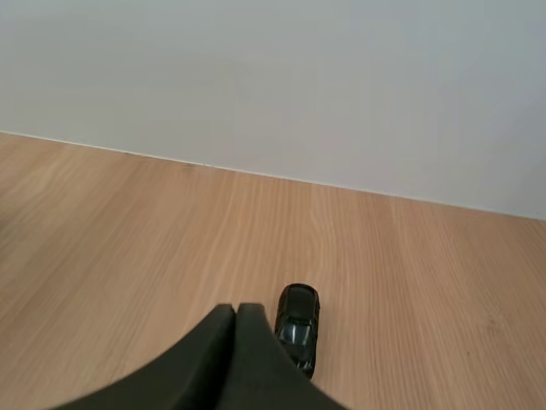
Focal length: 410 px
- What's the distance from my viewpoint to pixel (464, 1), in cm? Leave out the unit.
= 32.3
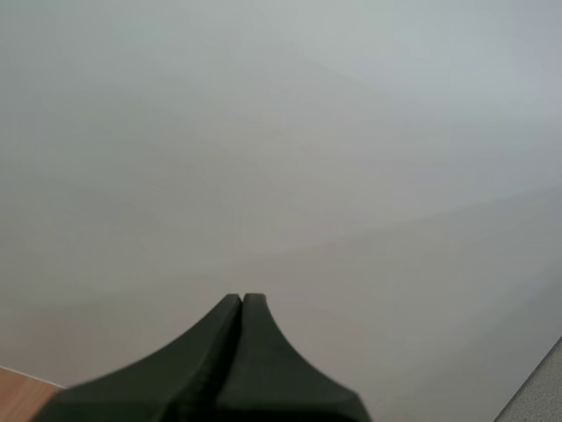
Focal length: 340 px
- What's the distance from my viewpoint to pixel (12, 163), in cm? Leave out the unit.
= 38.5
